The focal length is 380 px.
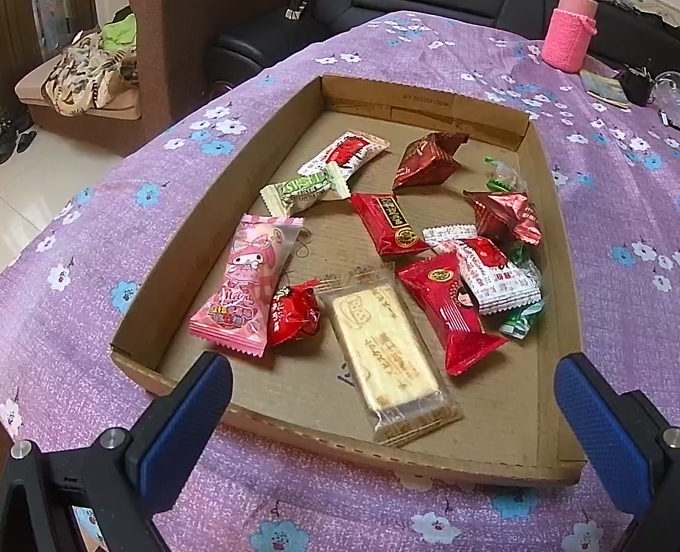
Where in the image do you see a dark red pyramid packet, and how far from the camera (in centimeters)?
(427, 158), 25.9 centimeters

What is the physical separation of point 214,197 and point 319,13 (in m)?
1.578

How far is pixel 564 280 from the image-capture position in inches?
7.32

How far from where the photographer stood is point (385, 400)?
0.164 meters

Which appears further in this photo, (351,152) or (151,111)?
(151,111)

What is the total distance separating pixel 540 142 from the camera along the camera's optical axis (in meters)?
0.270

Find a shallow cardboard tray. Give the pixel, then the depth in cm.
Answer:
(191, 223), 20.1 cm

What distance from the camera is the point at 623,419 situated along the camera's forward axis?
2.59 inches

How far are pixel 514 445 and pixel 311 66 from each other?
429mm

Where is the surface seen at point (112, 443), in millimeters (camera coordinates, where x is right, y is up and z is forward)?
(-52, -38, 69)

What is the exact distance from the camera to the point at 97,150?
1.618m

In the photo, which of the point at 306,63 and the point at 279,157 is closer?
the point at 279,157

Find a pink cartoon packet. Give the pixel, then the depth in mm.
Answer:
[241, 285], 186 mm

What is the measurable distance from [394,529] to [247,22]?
1.641 m

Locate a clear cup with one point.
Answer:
[673, 86]

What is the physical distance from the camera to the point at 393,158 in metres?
0.296

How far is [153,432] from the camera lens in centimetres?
7.5

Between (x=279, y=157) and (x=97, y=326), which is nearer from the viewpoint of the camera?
(x=97, y=326)

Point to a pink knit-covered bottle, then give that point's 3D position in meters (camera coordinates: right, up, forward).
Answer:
(569, 27), at (0.369, 0.410, 0.449)

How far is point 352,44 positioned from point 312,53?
0.065 meters

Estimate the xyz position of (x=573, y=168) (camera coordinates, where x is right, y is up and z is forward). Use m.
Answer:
(0.223, 0.102, 0.309)

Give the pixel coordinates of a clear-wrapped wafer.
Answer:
(391, 354)

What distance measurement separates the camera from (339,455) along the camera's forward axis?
0.145m
